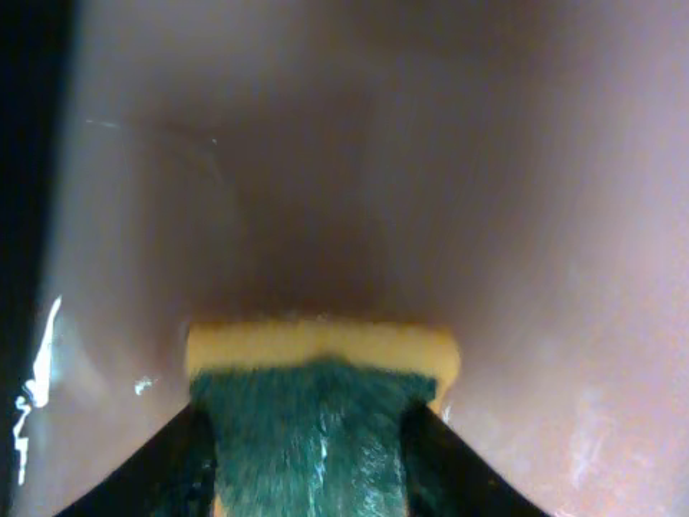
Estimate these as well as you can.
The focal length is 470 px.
Distance (the sponge located at (319,346), the spot at (399,236)):
3cm
depth at the sponge located at (319,346):
9cm
lens-to-spot at (261,451) distance:
9cm
estimated depth of the spot at (352,196):
10cm
